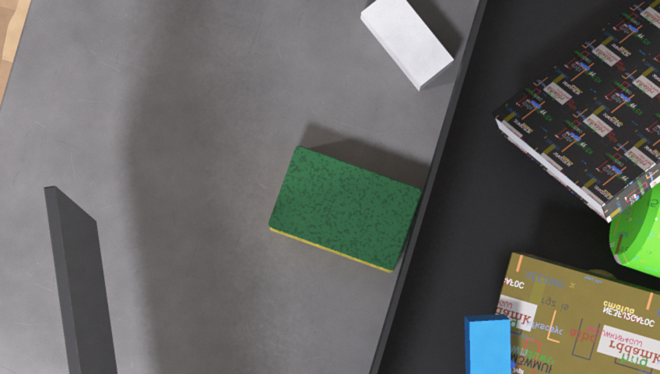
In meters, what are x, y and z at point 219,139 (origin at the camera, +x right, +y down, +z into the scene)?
(-0.094, -0.041, 2.214)

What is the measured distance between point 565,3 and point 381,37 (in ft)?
0.54

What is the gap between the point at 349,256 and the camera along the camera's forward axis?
2177 millimetres

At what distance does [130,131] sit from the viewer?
7.264ft

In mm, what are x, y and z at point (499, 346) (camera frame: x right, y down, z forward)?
(136, 127, 2079)

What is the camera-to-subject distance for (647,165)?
6.735 feet

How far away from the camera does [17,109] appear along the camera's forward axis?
221.6cm

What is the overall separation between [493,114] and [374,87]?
13.0cm

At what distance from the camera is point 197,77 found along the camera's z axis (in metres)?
2.22

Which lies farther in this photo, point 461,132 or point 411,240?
point 461,132

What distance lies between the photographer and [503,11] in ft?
7.29

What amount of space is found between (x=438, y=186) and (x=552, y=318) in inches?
6.82

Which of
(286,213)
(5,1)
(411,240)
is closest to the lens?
(411,240)

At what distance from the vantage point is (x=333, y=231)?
85.29 inches

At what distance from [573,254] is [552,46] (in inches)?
7.03

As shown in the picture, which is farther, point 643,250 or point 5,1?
point 5,1

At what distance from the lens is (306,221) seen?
2167 mm
